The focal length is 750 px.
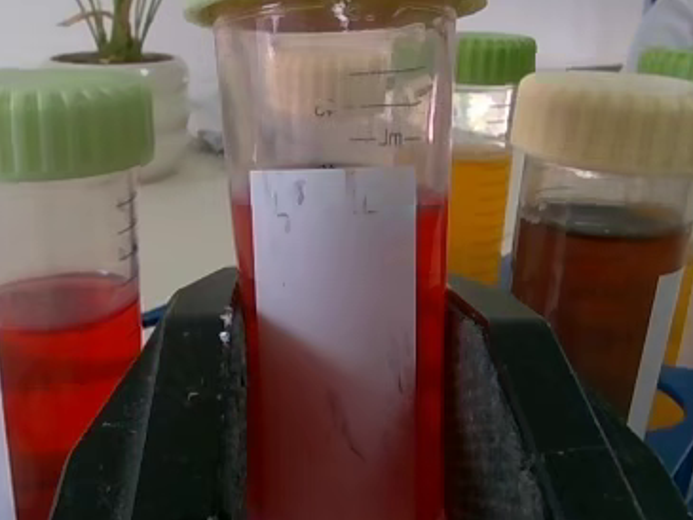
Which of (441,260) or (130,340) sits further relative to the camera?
(130,340)

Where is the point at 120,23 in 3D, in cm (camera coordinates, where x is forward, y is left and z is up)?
(47.3, 14.8, 15.5)

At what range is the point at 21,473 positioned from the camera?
11.9 cm

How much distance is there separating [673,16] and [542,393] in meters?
0.933

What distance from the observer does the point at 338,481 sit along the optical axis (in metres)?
0.081

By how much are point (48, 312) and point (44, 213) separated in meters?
0.017

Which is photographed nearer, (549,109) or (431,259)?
(431,259)

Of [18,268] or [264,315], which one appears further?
[18,268]

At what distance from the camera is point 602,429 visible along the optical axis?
0.067m

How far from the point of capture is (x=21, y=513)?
4.75 inches

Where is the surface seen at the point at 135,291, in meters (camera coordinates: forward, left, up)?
(0.126, 0.036, -0.005)

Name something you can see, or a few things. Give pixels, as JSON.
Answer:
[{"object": "green-capped orange tube", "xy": [483, 158]}]

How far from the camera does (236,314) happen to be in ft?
0.264

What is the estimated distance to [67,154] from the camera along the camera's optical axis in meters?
0.105

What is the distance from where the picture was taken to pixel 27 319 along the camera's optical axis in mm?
113

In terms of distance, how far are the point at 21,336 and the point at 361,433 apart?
6.3 centimetres

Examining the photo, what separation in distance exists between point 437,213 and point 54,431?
0.076 meters

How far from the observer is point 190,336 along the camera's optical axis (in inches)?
2.82
